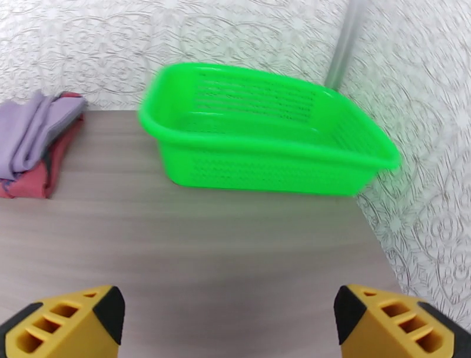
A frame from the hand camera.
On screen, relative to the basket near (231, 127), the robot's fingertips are lower.
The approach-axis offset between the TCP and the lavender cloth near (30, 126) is 199 millimetres.
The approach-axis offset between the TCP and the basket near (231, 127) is 375 millimetres.
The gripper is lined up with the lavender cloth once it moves 292 millimetres left and 42 millimetres up.
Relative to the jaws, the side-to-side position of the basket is 7 millimetres left.
